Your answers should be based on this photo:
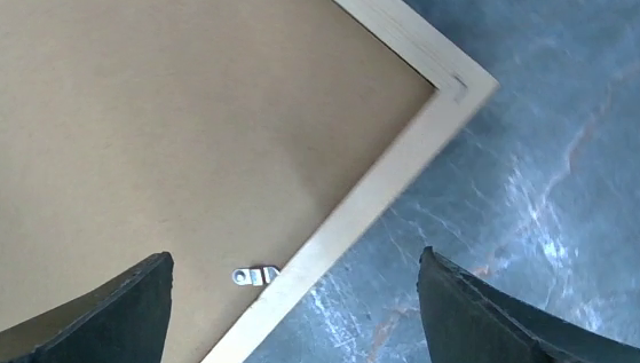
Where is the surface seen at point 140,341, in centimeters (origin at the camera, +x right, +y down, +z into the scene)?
(-4.2, 3.8, 11.3)

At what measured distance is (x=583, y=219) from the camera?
0.649 feet

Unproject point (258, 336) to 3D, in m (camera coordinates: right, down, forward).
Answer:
(-0.028, 0.070, 0.221)

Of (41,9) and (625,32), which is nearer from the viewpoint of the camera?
(625,32)

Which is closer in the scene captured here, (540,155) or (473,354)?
(473,354)

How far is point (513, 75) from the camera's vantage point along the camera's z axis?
0.195 metres

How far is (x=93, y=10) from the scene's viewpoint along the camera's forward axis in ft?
0.752

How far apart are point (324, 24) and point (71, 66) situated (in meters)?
0.125

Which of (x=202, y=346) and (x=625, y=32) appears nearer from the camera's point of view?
(x=625, y=32)

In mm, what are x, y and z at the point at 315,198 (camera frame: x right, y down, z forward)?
(-2, 8, 219)

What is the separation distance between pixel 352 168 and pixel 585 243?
0.098 m

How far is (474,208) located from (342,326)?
0.264 feet

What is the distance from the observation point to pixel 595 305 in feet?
0.662

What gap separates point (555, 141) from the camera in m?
0.196

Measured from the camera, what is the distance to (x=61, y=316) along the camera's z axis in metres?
0.091

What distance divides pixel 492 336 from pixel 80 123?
21.9cm

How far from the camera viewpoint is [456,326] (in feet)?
0.368

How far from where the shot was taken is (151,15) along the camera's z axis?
8.79 inches

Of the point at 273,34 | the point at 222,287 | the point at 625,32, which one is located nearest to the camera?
the point at 625,32

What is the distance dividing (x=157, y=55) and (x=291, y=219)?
96 mm

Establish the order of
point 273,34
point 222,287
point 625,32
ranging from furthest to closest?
point 222,287 → point 273,34 → point 625,32

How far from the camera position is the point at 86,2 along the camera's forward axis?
0.753 feet

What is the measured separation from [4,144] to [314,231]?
17.2 cm
